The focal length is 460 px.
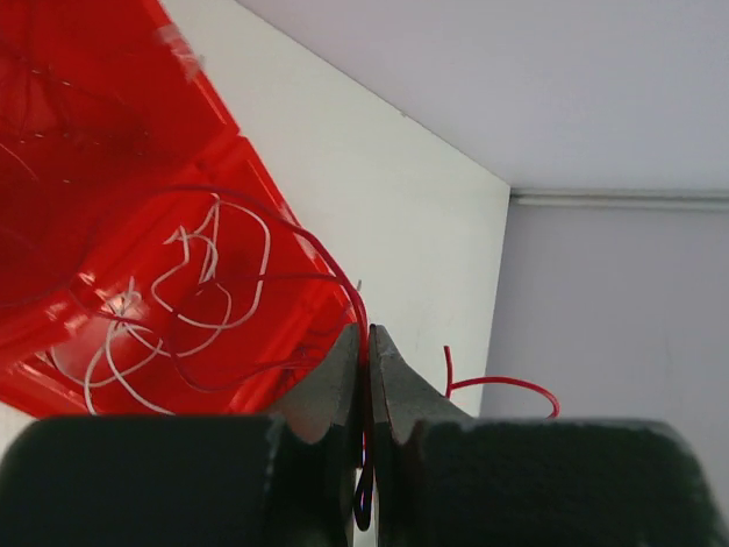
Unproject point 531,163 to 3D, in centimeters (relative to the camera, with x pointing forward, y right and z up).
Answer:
(67.6, 24.8, 16.2)

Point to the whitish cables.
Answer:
(170, 308)

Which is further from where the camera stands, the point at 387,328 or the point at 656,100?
the point at 387,328

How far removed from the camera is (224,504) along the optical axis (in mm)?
29

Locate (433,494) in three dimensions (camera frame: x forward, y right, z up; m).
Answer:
(0.030, 0.004, -0.015)

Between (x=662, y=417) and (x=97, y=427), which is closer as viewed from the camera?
(x=97, y=427)

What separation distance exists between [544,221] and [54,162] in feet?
2.608

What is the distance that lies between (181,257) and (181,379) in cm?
8.4

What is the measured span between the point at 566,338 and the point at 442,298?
0.999 ft

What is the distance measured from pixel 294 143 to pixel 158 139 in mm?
150

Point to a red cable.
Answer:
[333,261]

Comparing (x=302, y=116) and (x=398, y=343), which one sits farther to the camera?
(x=398, y=343)

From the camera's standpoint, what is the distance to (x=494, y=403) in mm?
883

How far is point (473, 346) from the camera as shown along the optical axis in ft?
2.644

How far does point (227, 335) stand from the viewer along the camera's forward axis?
30.9 centimetres

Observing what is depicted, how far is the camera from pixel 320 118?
423mm

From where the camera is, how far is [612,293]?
79.0cm

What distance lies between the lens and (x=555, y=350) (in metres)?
0.834

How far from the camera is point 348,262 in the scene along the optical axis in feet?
1.583
